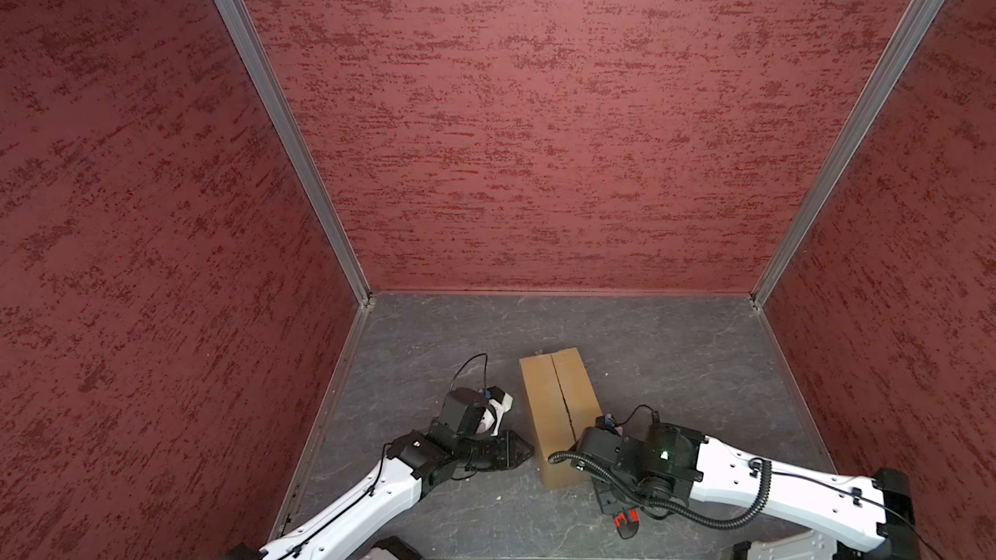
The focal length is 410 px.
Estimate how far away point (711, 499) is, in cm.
47.1
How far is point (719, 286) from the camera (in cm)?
125.4
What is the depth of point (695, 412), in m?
1.000
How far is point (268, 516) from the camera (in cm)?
85.1
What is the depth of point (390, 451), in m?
0.572
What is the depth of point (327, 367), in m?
1.087
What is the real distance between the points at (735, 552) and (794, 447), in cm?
37.4
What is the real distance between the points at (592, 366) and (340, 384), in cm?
64.8
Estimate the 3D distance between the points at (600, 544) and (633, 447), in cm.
37.2
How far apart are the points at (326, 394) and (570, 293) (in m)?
0.730
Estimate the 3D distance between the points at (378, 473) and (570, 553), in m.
0.444
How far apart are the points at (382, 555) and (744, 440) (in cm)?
77.8
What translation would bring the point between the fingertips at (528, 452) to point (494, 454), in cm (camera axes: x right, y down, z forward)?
-5.3, -2.4, -9.2
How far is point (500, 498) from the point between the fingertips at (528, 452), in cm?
14.6
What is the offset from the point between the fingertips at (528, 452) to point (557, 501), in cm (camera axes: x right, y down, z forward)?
5.8, 11.9, 6.3
